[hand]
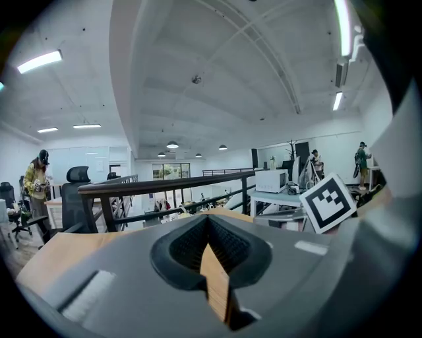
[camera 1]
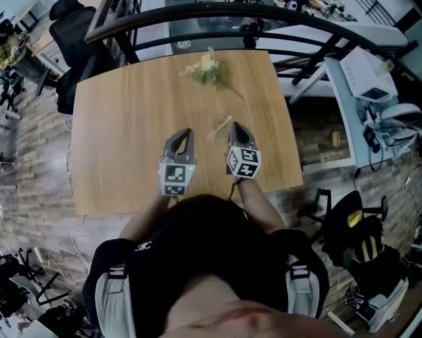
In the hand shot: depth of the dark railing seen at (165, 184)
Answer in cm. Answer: 69 centimetres
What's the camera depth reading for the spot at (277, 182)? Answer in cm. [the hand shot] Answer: 98 centimetres
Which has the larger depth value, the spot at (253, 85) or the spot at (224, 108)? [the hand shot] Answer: the spot at (224, 108)
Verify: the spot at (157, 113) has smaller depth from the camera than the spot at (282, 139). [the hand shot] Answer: yes
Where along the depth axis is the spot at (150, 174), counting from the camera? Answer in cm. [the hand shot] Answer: 612 centimetres
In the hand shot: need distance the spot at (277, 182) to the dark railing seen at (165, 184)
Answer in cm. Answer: 111 centimetres
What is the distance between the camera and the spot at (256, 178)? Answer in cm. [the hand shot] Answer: 119 centimetres
